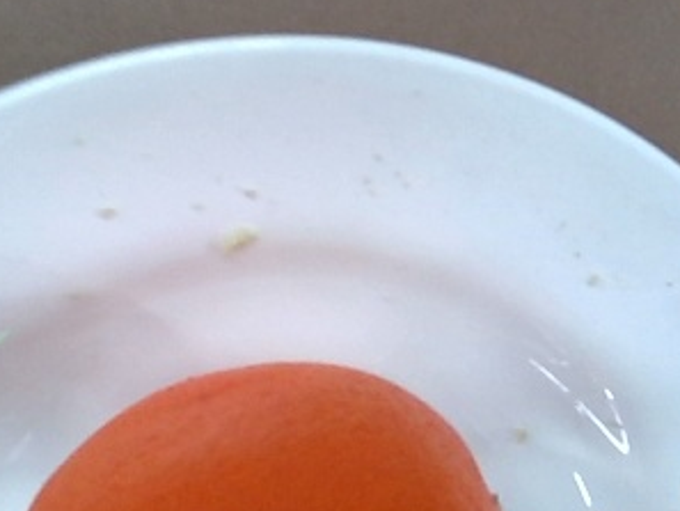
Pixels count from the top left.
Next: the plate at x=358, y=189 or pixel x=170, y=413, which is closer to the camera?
Pixel x=170, y=413.
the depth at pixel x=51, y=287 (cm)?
15.0 cm.
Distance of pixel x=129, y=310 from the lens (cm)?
15.7 cm.
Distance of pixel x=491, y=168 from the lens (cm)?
14.6 cm.
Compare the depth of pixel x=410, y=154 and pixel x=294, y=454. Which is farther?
Pixel x=410, y=154.
